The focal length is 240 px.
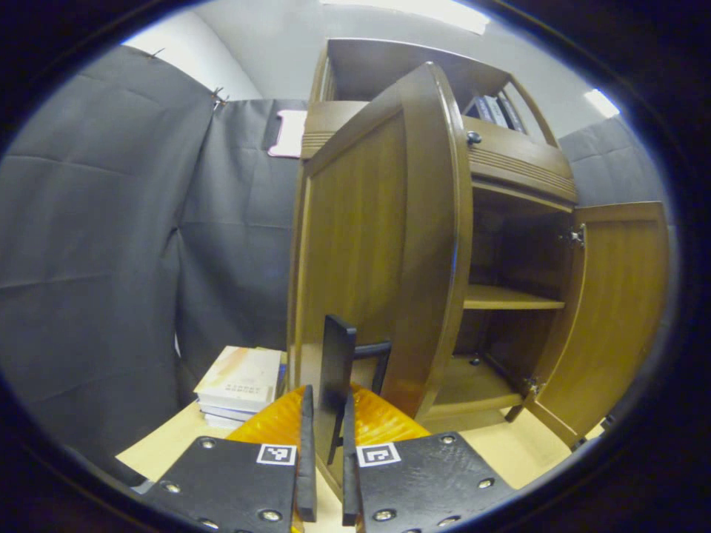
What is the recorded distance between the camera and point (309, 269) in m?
0.337

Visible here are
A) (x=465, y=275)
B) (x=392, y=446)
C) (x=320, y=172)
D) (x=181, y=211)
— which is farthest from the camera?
(x=181, y=211)

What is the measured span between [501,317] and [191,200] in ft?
4.377

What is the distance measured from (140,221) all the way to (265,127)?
842 mm

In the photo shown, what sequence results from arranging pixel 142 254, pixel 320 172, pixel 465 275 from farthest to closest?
pixel 142 254 > pixel 320 172 > pixel 465 275

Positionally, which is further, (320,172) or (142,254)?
(142,254)

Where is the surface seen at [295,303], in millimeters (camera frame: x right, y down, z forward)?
(-98, 69, 375)

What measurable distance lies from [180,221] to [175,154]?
14.20 inches

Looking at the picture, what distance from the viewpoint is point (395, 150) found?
0.550 feet

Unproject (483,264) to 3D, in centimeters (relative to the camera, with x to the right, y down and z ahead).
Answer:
(44.0, -0.9, 72.6)

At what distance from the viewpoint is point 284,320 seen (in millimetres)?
975

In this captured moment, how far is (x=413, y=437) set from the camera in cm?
7.5

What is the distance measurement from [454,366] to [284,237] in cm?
86.9

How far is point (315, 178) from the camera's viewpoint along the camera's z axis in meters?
0.332

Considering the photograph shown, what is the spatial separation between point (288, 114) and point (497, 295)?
1354 millimetres

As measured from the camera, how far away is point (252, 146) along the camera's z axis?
37.91 inches

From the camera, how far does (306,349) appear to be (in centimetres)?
33.1

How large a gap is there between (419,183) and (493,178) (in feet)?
1.092

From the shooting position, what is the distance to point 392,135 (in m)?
0.168

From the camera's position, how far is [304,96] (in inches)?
47.04

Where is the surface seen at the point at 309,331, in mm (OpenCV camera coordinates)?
(-62, 103, 316)

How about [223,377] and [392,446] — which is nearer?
[392,446]

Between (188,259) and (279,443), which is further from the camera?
(188,259)
